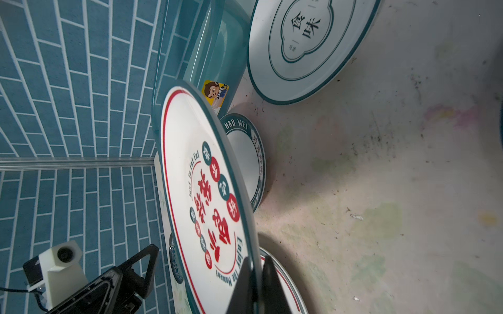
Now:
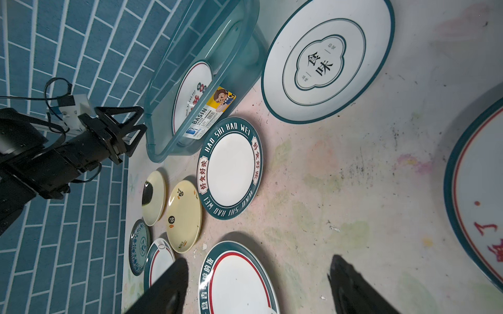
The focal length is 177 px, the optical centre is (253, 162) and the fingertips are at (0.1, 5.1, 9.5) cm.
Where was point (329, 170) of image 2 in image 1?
[339, 148]
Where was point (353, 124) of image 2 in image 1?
[358, 85]
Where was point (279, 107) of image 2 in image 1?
[271, 90]
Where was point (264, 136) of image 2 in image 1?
[262, 126]
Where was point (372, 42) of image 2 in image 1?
out of view
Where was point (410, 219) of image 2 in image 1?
[456, 191]
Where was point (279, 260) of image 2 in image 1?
[301, 259]
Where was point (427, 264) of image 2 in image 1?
[491, 250]
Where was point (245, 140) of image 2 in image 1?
[244, 135]
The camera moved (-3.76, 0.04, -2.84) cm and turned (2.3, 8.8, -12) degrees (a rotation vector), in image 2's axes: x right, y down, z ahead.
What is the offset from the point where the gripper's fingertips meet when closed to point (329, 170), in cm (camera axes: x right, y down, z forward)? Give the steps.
Same point in image 1: (339, 148)
Lens distortion: small
Without the rotation = (339, 148) rotated by (-2.3, -8.8, 12) degrees = (308, 170)
Shift in x = 308 − 329 = -21 px
Pixels from centre = 308 − 253 = 55 px
Depth = (focal length × move right − pixels from centre × move ahead) ÷ shift = (177 × (-3.76) − 55 × (-2.84)) ÷ (-21) = (-665.52 − (-156.2)) ÷ (-21) = -509.32 ÷ (-21) = 24.3 cm
Right of the camera = (x − centre x) × depth ÷ focal length = (329 − 253) × 24.3 ÷ 177 = 10.4 cm
Down from the camera = (y − centre y) × depth ÷ focal length = (170 − 162) × 24.3 ÷ 177 = 1.1 cm
Offset = (right, down, depth) − fingertips = (10.4, 1.1, 24.3) − (0.1, 5.1, 9.5) = (10.3, -4.0, 14.8) cm
Between the fingers? no
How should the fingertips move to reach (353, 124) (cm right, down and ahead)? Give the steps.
Same point in image 1: (358, 85)
Lens distortion: small
Without the rotation = (358, 85) rotated by (-2.3, -8.8, 12) degrees = (334, 117)
Shift in x = 334 − 353 = -19 px
Pixels from centre = 334 − 253 = 81 px
Depth = (focal length × move right − pixels from centre × move ahead) ÷ shift = (177 × (-3.76) − 81 × (-2.84)) ÷ (-19) = (-665.52 − (-230.04)) ÷ (-19) = -435.48 ÷ (-19) = 22.9 cm
Right of the camera ≈ 12.9 cm
Down from the camera ≈ -4.5 cm
Offset = (right, down, depth) − fingertips = (12.9, -4.5, 22.9) − (0.1, 5.1, 9.5) = (12.8, -9.6, 13.4) cm
Between the fingers? no
